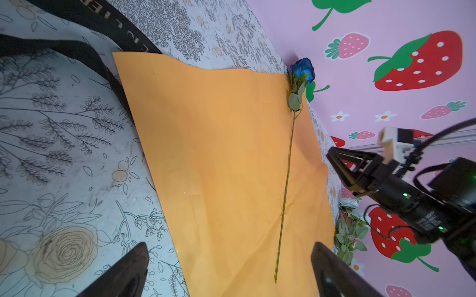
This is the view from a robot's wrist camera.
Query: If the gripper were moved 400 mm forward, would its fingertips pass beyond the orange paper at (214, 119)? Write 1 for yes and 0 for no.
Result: 1
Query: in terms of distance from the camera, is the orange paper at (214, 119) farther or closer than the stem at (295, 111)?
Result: closer
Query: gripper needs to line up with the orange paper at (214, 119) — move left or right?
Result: left
